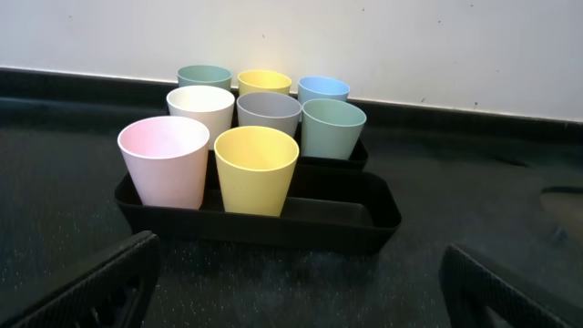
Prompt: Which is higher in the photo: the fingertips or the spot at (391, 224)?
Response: In the photo, the spot at (391, 224) appears higher than the fingertips.

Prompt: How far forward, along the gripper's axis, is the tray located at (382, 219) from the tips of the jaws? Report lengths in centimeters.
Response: Approximately 18cm.

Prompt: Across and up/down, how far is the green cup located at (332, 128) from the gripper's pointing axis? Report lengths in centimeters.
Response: Go 4cm right and 3cm down.

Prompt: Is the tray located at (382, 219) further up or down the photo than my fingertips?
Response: The tray located at (382, 219) is further up in the photo.

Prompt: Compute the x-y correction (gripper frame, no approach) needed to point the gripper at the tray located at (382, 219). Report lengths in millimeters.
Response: Move the gripper 88mm right and 111mm down.

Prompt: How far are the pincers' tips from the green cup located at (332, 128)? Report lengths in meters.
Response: Around 0.24m, I'd say.

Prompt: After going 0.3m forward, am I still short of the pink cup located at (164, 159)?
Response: no

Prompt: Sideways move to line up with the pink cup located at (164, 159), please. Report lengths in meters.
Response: It comes to 0.10m left.

